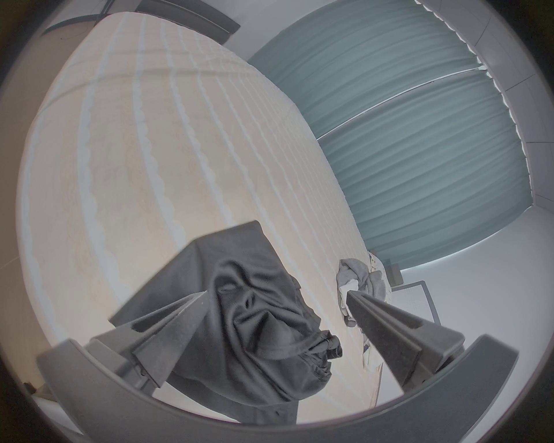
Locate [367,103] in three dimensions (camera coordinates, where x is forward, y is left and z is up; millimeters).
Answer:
(1066, -870, 1128)

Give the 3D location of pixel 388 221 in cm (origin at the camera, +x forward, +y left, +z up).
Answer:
(132.1, -115.7, -0.6)

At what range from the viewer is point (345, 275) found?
1.449 feet

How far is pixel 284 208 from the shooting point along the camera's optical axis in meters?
0.33

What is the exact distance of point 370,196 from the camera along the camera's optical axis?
4.414ft

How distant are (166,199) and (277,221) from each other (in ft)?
0.65

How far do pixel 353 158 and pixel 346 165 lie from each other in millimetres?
96

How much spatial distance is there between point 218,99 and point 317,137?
139.7 centimetres

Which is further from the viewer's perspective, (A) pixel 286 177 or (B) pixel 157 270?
(A) pixel 286 177

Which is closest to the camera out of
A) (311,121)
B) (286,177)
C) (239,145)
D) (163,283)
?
(163,283)

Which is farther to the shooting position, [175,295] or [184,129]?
[184,129]

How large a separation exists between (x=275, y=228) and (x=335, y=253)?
12.29 inches

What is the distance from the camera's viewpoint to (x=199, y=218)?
0.557 ft

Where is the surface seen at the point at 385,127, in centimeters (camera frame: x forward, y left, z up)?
(106.8, -102.6, 87.9)

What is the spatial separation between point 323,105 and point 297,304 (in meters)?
1.75

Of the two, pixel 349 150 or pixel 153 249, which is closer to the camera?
pixel 153 249

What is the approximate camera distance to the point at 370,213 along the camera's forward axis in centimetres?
139.1

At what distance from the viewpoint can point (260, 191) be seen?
0.937 ft

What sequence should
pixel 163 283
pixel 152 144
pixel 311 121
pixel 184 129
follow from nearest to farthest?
1. pixel 163 283
2. pixel 152 144
3. pixel 184 129
4. pixel 311 121

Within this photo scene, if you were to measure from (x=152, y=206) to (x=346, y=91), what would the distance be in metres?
1.81

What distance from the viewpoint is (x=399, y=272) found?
4.207 ft

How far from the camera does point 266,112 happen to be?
1.550 feet

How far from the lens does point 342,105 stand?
46.48 inches
